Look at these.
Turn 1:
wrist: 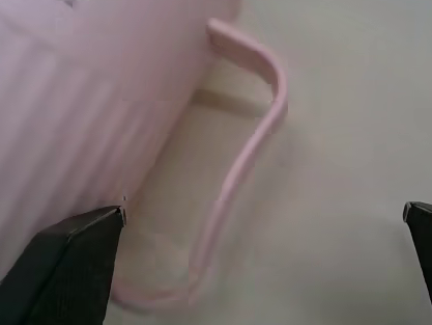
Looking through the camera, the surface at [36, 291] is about 62 mm away.
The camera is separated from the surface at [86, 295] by 75 mm.
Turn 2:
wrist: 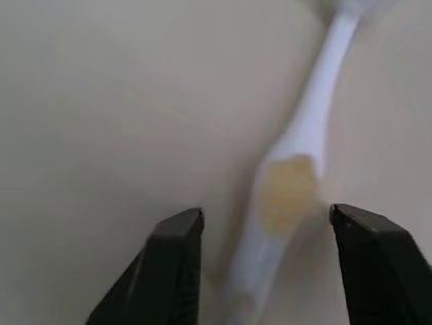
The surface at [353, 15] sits 100 mm from the camera.
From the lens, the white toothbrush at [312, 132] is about 98 mm away.
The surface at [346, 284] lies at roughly 84 mm from the camera.
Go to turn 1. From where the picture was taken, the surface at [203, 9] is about 110 mm away.
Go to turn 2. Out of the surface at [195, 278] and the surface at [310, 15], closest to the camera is the surface at [195, 278].
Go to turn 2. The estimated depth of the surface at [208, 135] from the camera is 108 mm.
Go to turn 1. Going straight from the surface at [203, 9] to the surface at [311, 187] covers 62 mm.
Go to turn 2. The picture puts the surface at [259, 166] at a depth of 102 mm.
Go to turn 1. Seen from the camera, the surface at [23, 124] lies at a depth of 85 mm.
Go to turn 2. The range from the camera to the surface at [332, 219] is 93 mm.
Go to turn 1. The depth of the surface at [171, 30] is 104 mm.
